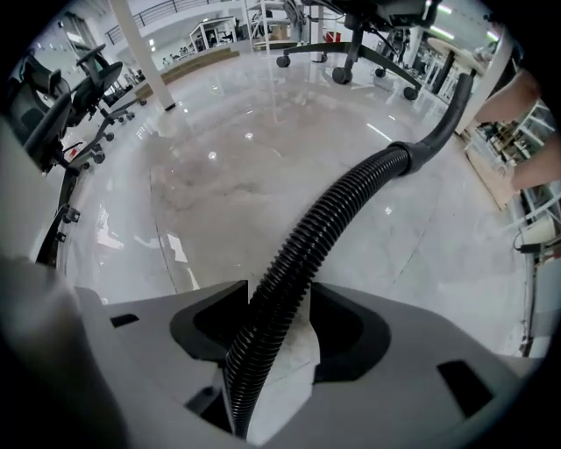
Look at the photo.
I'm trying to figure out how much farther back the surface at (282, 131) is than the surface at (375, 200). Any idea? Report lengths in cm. 5.7
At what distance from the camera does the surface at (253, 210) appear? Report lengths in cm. 14.7
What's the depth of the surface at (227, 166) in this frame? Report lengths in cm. 17.6
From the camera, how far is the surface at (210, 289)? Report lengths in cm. 7.0
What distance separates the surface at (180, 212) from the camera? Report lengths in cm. 15.4
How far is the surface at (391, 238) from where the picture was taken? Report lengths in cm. 12.3
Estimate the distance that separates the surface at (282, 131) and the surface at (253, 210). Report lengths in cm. 15.1
